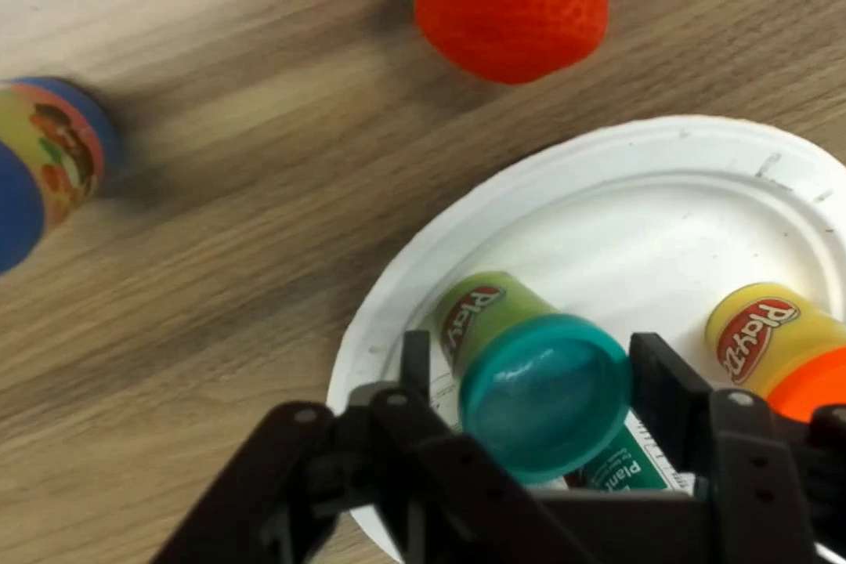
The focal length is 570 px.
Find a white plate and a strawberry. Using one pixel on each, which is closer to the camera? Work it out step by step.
White plate: at (677, 208), depth ≈ 19.6 cm
Strawberry: at (509, 40), depth ≈ 12.9 cm
Compare the depths: 12.9 < 19.6
Closer to the camera: strawberry
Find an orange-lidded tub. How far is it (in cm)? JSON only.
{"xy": [795, 357], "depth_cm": 18.6}
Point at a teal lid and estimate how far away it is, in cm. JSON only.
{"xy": [544, 392], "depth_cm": 15.8}
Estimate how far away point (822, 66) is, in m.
0.19
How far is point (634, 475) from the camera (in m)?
0.20
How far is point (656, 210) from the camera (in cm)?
19.5
